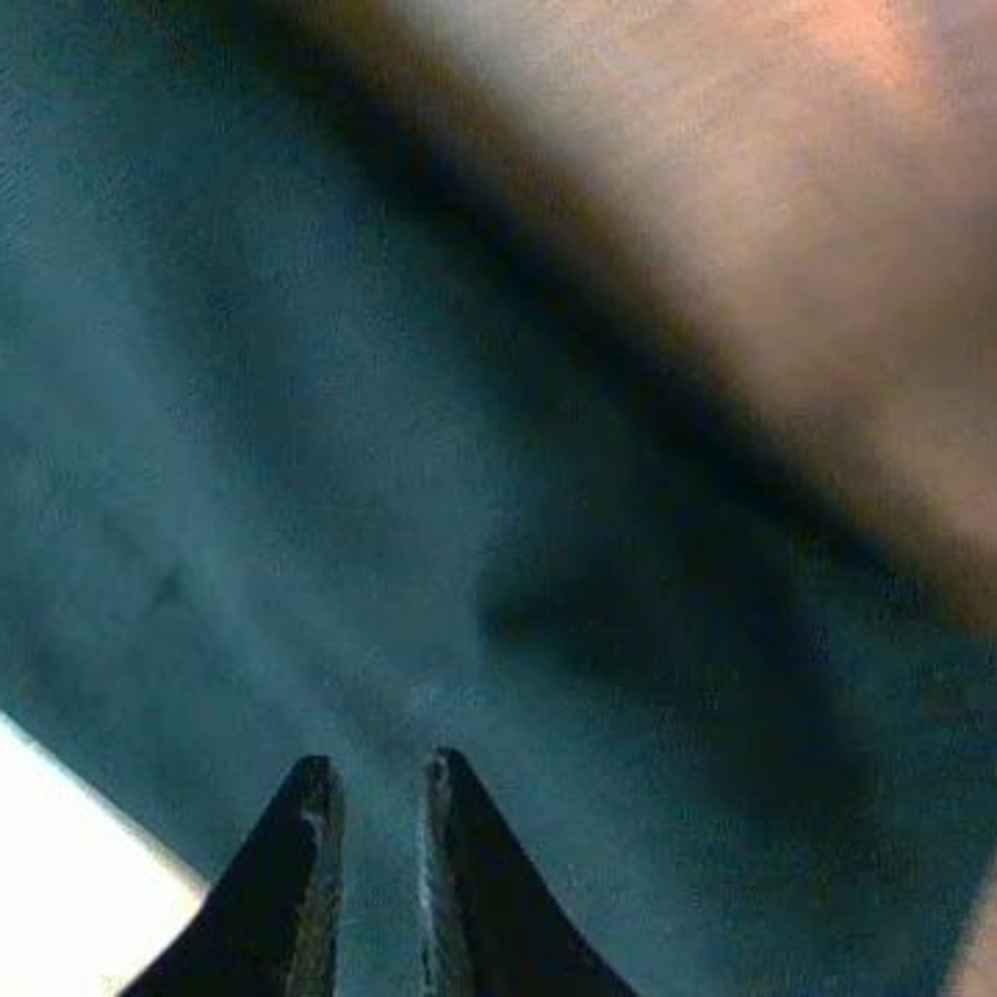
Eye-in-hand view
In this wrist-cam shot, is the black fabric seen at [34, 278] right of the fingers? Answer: No
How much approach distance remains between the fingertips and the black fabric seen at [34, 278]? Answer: 7.8 centimeters
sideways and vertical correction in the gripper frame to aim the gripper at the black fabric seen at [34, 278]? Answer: 5.8 centimeters left; 4.2 centimeters up
